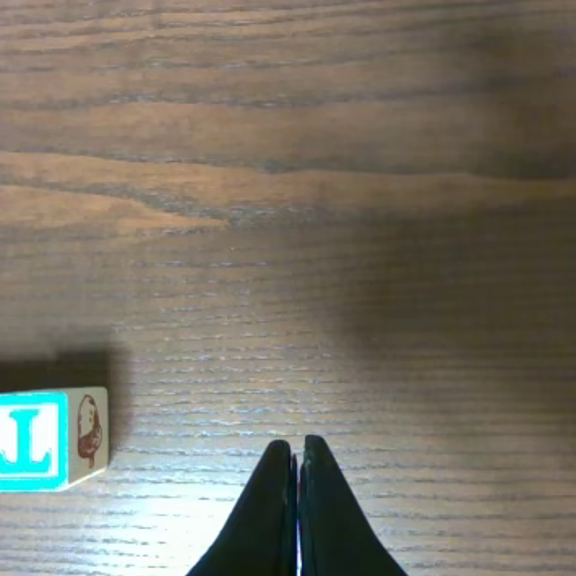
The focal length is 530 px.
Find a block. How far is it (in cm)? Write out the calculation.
Location: (44, 427)
Edge pixels: (42, 391), (45, 490)
Apparent size = √((45 − 42)² + (490 − 391)²) = 99 px
Actual size ≈ 3.0 cm
Distance from the camera = focal length × actual size ÷ apparent size = 530 × 3.0 ÷ 99 = 16.1 cm
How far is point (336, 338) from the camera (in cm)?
18.8
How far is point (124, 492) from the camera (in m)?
0.188
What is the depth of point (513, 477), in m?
0.176
